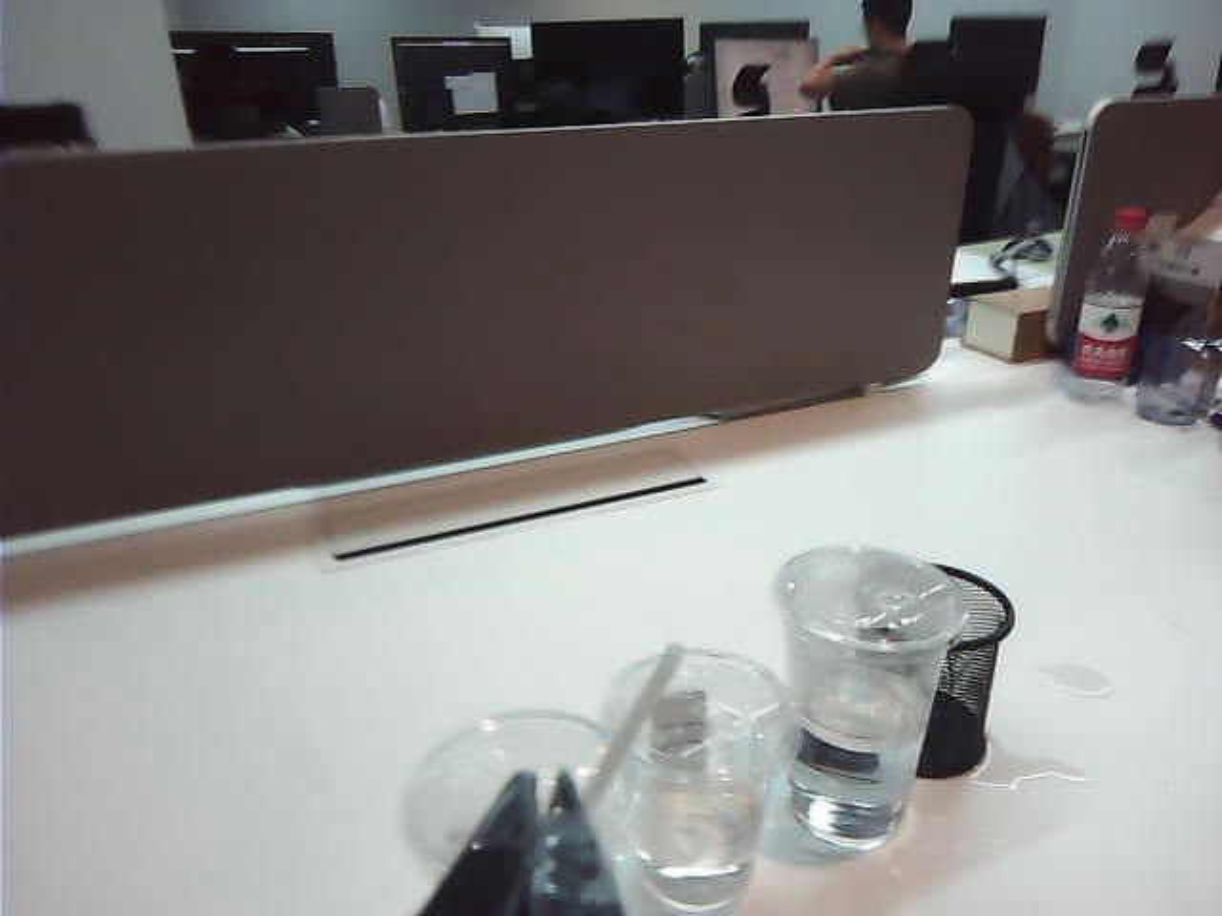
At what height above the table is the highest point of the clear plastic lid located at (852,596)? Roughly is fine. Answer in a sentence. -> Measured up from the table, the highest point of the clear plastic lid located at (852,596) is at 15 cm.
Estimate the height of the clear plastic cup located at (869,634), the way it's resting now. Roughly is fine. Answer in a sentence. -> The clear plastic cup located at (869,634) rises 15 cm from the table.
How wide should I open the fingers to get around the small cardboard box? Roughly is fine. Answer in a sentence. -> Edge to edge, the small cardboard box spans 11 cm.
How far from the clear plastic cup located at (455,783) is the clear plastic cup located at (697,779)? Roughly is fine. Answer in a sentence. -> From the clear plastic cup located at (697,779) to the clear plastic cup located at (455,783) it is 11 cm.
